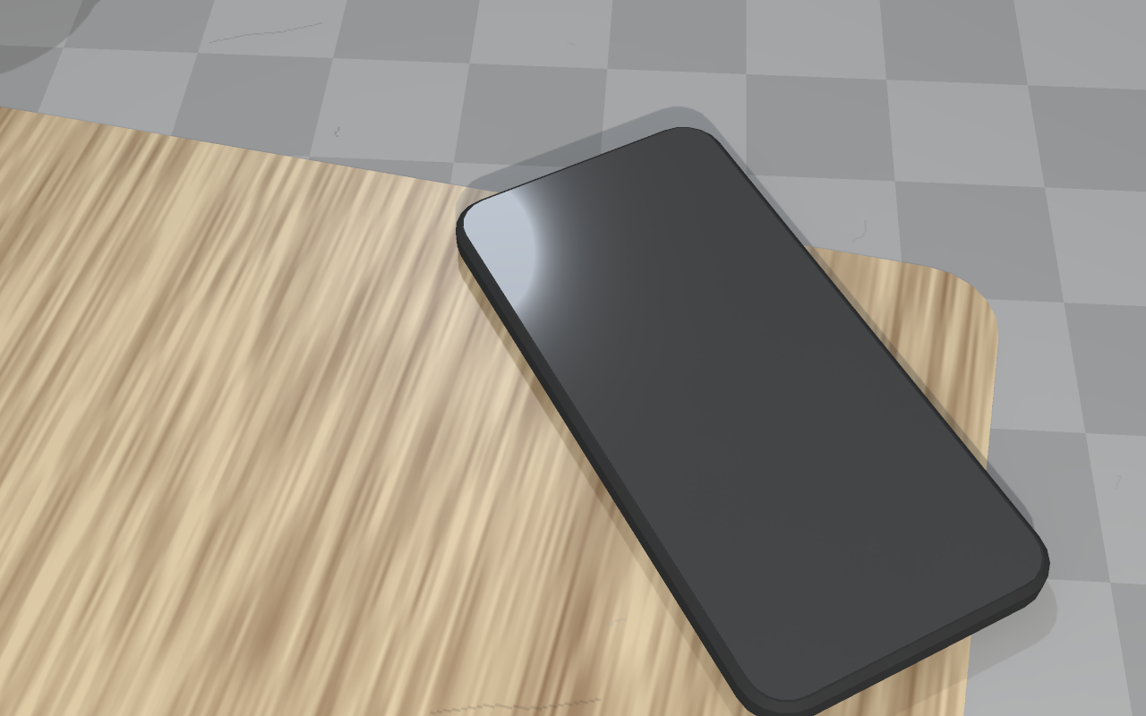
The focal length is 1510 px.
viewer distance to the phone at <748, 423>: 32.6cm
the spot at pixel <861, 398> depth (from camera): 33.0cm
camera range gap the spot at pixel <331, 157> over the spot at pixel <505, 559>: 7.2cm
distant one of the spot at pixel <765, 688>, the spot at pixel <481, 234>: the spot at pixel <481, 234>
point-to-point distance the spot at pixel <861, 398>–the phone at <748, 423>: 2.6cm
